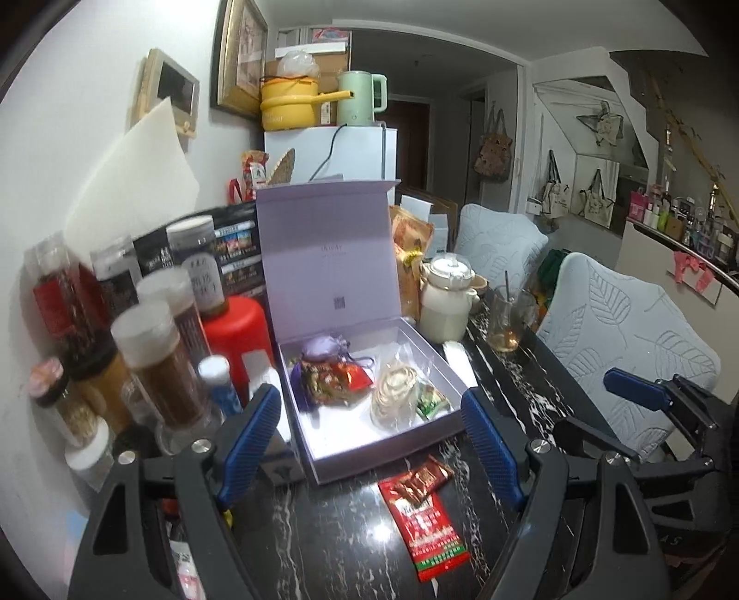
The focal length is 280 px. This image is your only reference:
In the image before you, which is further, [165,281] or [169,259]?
[169,259]

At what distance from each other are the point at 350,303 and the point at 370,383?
0.445 feet

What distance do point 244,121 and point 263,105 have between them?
9.5cm

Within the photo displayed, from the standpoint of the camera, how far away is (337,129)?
2.927 ft

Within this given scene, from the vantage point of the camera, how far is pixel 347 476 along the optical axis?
298 mm

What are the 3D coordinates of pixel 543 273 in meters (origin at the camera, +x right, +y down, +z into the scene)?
(1.389, -0.311, 1.929)

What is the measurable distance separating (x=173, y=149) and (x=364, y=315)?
493 mm

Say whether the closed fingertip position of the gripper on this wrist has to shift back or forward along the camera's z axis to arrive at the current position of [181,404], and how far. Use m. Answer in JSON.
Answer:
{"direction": "forward", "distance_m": 0.066}

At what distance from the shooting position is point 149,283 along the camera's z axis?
208 millimetres

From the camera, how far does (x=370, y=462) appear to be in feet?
0.99

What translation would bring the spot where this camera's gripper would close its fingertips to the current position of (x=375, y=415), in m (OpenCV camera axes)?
(0.010, 0.105, 0.238)

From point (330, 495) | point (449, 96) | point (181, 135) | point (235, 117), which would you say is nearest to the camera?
point (330, 495)

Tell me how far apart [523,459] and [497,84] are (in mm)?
2678

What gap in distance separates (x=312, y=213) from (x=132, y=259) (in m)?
0.28

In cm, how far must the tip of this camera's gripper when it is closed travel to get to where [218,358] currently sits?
20.2

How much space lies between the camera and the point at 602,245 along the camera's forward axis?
1.62m

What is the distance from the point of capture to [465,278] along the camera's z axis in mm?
464

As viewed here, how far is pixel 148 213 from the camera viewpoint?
1.102 feet

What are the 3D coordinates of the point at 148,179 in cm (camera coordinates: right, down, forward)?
(-36.1, -21.9, 32.2)

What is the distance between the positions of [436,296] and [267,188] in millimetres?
322

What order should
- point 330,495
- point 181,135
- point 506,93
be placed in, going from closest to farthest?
1. point 330,495
2. point 181,135
3. point 506,93

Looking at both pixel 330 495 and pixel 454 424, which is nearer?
pixel 330 495

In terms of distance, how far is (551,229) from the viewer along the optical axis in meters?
1.84

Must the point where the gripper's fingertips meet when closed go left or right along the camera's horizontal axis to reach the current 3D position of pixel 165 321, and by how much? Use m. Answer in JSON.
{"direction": "left", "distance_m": 0.156}

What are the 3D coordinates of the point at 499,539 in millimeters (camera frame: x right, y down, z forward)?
(145, 251, 213)

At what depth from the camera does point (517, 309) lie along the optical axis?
0.46 m
